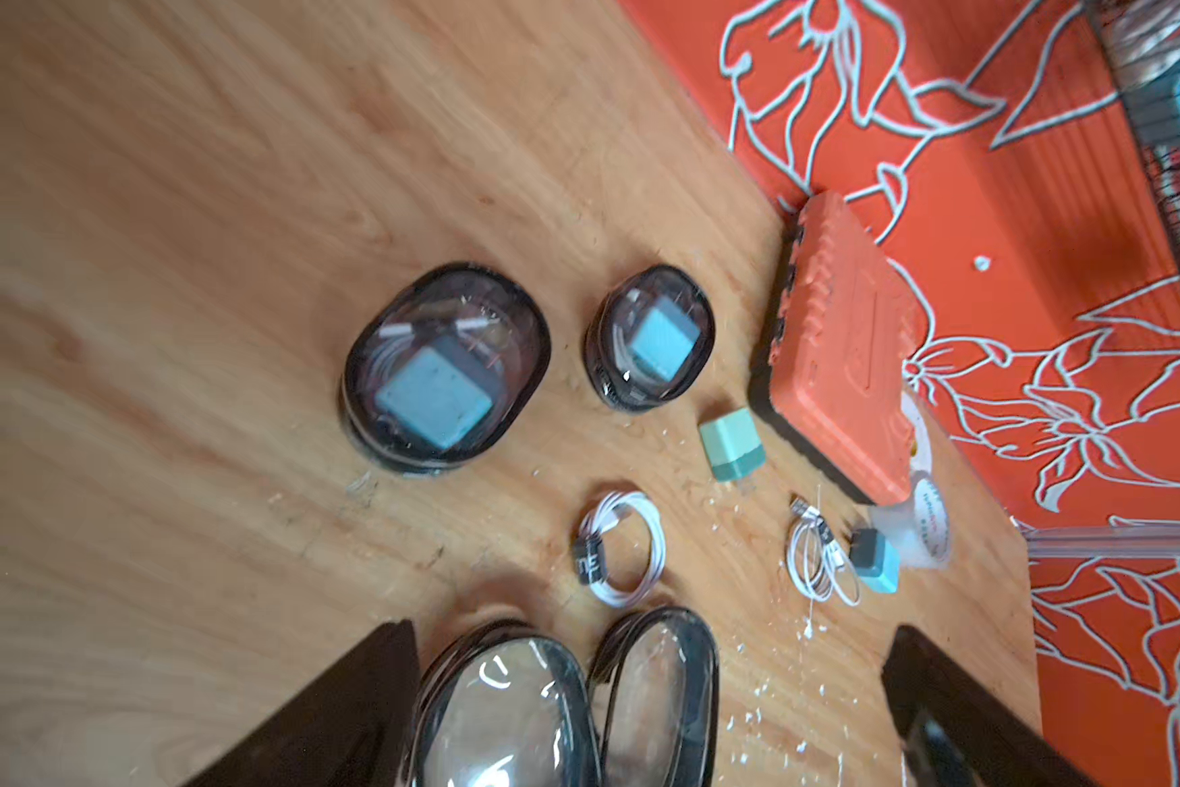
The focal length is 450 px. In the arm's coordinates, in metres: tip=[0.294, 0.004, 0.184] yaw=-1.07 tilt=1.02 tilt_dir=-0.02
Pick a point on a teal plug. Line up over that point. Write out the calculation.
Teal plug: at (731, 440)
Going straight down, the gripper lands at: (440, 609)
Error right in the image ≈ 0.182 m
Error up in the image ≈ 0.101 m
Image right, in the arm's axes = (cos(yaw), sin(yaw)) = (cos(-1.07), sin(-1.07)) = (0.480, -0.877)
Image up, in the arm's axes = (-sin(yaw), cos(yaw)) = (0.877, 0.480)
Move = error right * image right + error up * image up = 0.182 * (0.480, -0.877) + 0.101 * (0.877, 0.480) = (0.176, -0.111) m
New position = tip + move = (0.294, 0.004) + (0.176, -0.111) = (0.470, -0.107) m
Distance to move = sqrt(0.176^2 + (-0.111)^2) = 0.208 m
Already lined up (within 0.02 m)? 0.208 >= 0.02, so no
